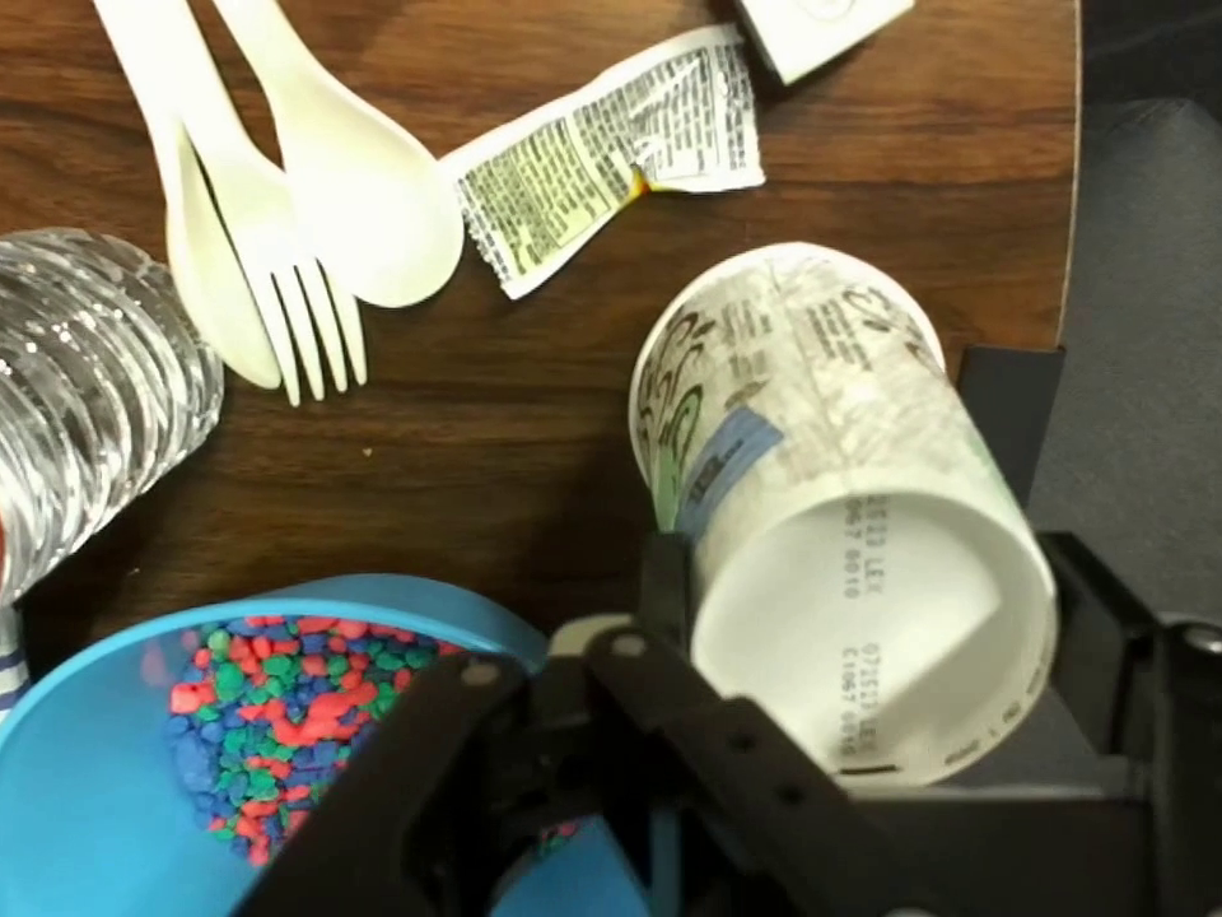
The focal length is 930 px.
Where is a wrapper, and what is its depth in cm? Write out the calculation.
Position in the image: (609, 153)
Edges: (466, 228), (752, 94)
Size in pixels = sqrt((752 - 466)^2 + (228 - 94)^2) = 316 px
True size ≈ 7.9 cm
Depth = focal length * true size / size in pixels = 930 * 7.9 / 316 = 23.2 cm
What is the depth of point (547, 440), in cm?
26.4
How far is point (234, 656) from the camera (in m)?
0.264
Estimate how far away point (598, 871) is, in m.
0.280
